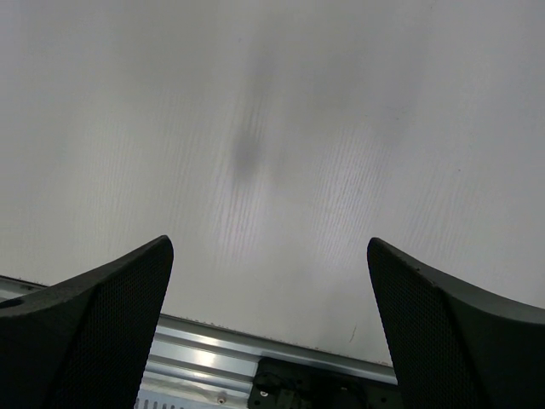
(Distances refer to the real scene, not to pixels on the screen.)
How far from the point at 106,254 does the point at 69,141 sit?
12.0cm

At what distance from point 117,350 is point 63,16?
12.79 inches

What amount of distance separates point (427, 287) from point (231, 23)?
0.288 m

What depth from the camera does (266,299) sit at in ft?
1.181

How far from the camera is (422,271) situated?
104 mm

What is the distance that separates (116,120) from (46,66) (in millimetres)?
78

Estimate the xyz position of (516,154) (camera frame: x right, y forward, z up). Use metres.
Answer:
(0.236, 0.320, 0.048)

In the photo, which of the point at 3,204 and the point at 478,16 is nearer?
the point at 478,16

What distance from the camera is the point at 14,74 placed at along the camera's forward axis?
0.310 meters

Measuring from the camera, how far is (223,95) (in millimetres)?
312

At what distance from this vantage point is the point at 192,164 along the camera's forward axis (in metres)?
0.327

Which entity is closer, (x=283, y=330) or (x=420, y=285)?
(x=420, y=285)

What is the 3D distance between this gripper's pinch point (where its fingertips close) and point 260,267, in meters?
0.208

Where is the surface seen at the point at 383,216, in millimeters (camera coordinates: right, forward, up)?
(111, 336, -12)

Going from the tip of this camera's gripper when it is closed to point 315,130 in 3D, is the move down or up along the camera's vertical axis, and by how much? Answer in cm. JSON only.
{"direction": "up", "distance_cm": 8.8}

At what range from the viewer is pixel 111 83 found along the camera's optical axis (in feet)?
1.018

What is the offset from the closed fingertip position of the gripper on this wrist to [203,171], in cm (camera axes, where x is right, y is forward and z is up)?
(-6.7, 17.9, 5.0)

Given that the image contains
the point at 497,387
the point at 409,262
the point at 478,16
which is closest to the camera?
the point at 497,387

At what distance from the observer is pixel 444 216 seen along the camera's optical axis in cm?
33.6

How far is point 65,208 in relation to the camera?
0.339 meters

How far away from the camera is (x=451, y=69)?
304 mm

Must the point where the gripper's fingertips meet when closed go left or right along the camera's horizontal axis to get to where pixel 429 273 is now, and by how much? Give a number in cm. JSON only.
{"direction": "right", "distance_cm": 5.1}

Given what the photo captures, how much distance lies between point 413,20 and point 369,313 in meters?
0.291

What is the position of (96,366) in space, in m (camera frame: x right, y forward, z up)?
(-0.047, 0.087, -0.043)

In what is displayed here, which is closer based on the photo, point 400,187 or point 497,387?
point 497,387

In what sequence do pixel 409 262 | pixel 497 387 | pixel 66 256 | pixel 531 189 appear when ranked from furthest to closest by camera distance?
pixel 66 256 > pixel 531 189 > pixel 409 262 > pixel 497 387

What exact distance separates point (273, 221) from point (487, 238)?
221 millimetres
